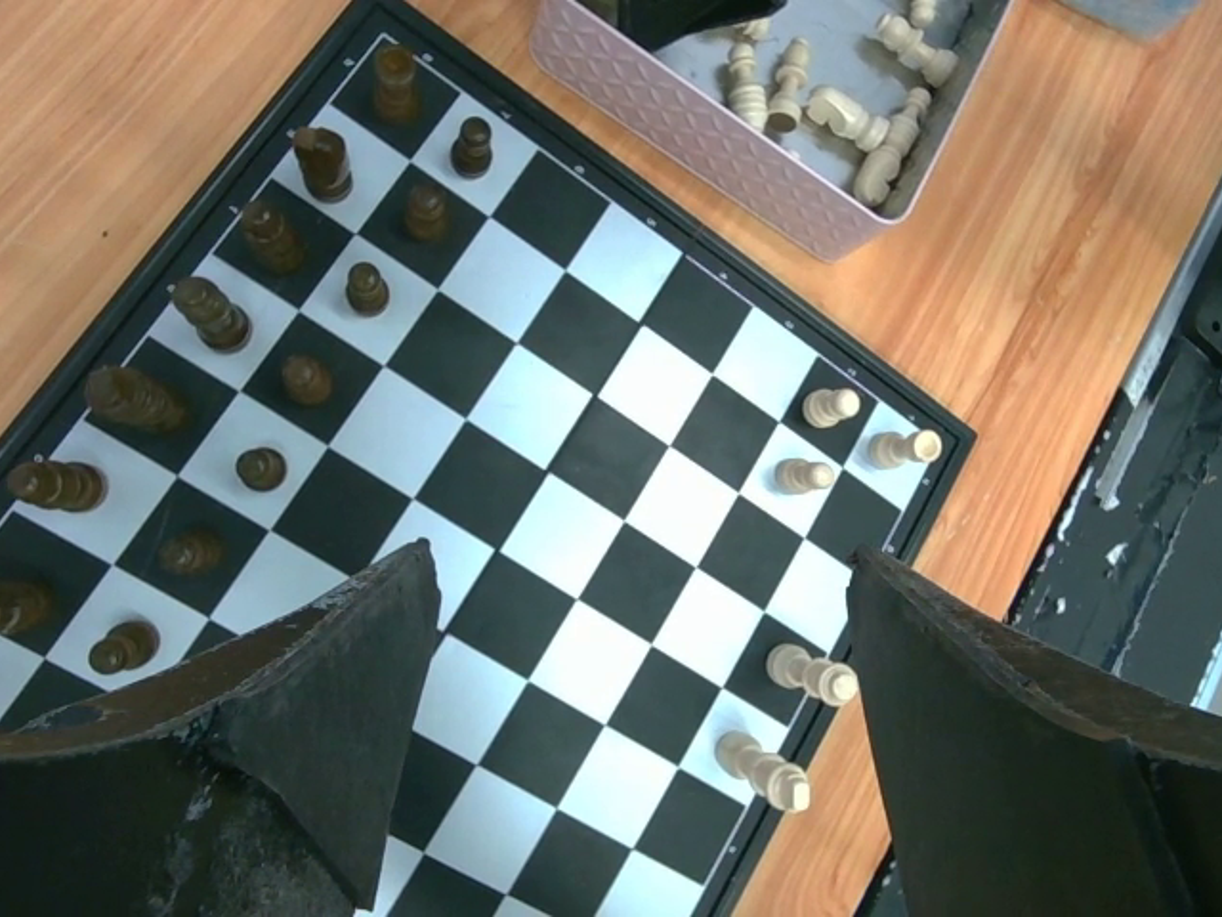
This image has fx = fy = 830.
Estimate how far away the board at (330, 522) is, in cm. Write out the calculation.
Real span ≈ 31.3 cm
Opposite edges: (84, 338), (761, 844)
Apparent span = √((761 − 84)² + (844 − 338)²) = 845 px
Distance from the camera = focal length × real span ÷ apparent span = 830 × 31.3 ÷ 845 = 30.7 cm
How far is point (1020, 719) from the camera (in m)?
0.08
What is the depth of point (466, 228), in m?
0.32
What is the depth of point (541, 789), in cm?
31.2
